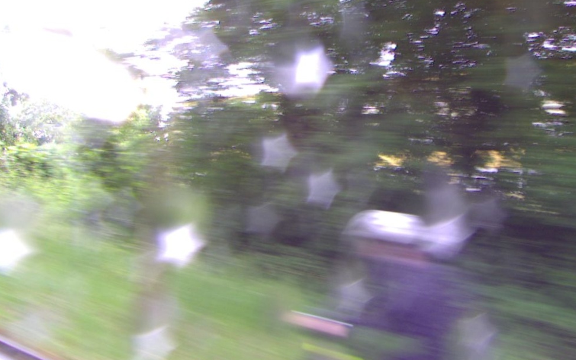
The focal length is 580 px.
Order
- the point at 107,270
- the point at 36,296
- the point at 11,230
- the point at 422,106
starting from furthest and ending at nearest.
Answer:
the point at 11,230 → the point at 107,270 → the point at 422,106 → the point at 36,296

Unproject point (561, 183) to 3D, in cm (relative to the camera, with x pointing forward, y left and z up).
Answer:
(759, -372, -3)

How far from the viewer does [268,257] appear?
35.9ft

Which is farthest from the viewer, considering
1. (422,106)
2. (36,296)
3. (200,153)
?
(200,153)

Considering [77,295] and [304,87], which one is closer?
[77,295]

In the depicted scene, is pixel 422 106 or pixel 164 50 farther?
pixel 422 106

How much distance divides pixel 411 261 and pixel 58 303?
6.05 meters

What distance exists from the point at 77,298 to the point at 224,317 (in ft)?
6.67

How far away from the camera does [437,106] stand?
32.9 feet

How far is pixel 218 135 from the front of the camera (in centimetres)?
1027

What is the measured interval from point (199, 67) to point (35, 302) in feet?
16.5

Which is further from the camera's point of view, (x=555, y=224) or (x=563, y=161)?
(x=555, y=224)

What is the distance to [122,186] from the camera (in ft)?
50.6

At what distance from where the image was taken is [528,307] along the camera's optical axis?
731 cm

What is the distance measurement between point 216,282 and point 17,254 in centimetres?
505

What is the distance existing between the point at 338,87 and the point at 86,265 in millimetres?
5463

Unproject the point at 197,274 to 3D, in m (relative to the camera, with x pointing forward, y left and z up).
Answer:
(8.29, 1.24, -1.27)

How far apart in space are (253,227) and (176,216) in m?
2.06

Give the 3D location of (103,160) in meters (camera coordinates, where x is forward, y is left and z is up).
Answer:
(14.50, 4.28, 0.41)

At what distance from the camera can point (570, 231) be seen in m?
8.14

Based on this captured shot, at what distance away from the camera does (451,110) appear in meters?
11.0

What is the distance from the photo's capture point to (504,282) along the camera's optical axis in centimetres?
841

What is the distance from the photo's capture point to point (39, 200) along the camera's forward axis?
17911 mm
